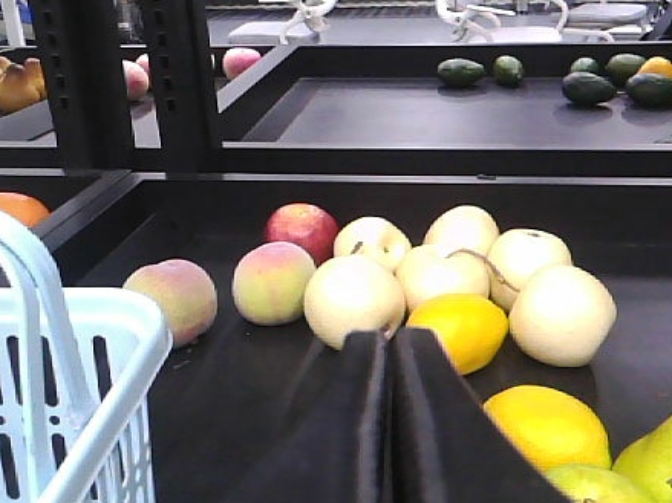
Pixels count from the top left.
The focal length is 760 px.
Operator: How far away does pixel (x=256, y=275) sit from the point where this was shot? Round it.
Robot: That's 27 in.
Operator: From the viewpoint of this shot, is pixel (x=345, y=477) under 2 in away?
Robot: no
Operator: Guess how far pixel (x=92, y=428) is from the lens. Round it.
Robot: That's 13 in.
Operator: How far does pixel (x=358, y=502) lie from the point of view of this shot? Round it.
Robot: Roughly 3 in.
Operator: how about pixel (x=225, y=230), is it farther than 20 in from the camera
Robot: yes
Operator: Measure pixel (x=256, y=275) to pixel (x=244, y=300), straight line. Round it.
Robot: Straight line: 1 in.
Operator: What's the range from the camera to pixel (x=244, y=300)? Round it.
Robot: 27 in.
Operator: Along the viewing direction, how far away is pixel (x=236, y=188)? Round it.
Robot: Pixel (x=236, y=188) sits about 34 in away.
